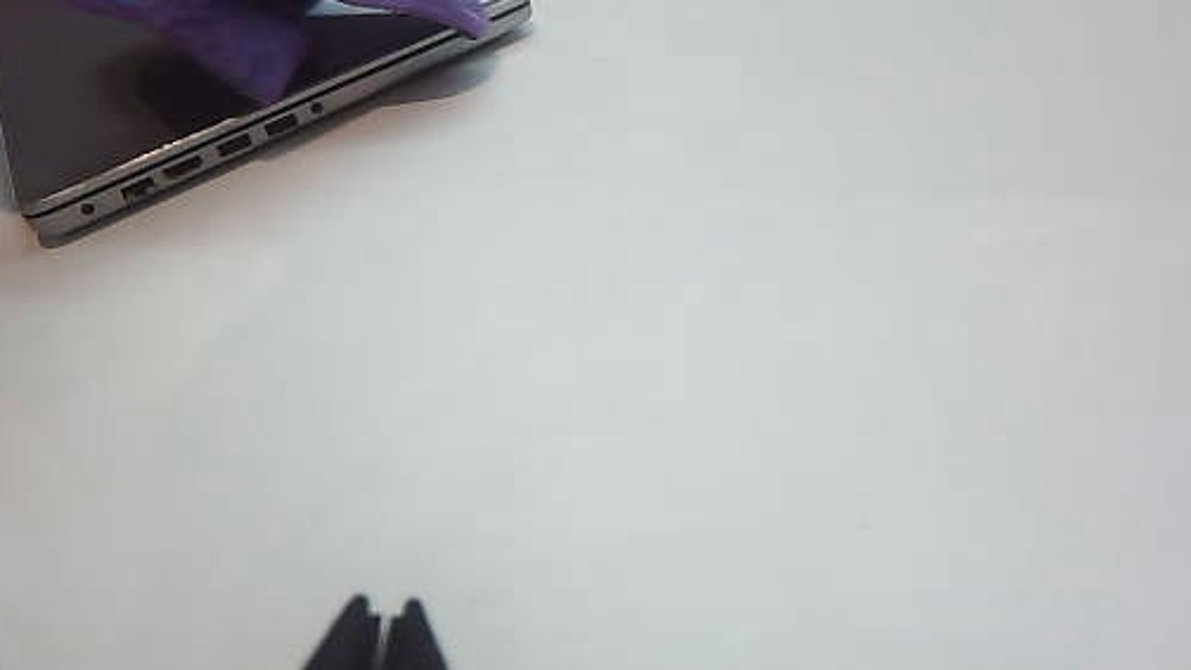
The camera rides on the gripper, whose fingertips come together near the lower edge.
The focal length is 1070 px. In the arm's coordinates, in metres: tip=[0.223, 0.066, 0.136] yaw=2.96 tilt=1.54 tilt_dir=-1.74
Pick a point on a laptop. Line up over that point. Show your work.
Laptop: pixel (100, 121)
Going straight down, the gripper lands: below the picture
Gap right in the picture ≈ -0.192 m
Gap up in the picture ≈ 0.349 m
Picture right, in the arm's axes = (cos(yaw), sin(yaw)) = (cos(2.96), sin(2.96)) = (-0.984, 0.181)
Picture up, in the arm's axes = (-sin(yaw), cos(yaw)) = (-0.181, -0.984)
Move = gap right × picture right + gap up × picture up = -0.192 × (-0.984, 0.181) + 0.349 × (-0.181, -0.984) = (0.126, -0.378) m
New position = tip + move = (0.223, 0.066) + (0.126, -0.378) = (0.349, -0.312) m
Length of the move = √(0.126² + (-0.378)²) = 0.398 m
Already lined up (within 0.02 m)? 0.398 ≥ 0.02, so no
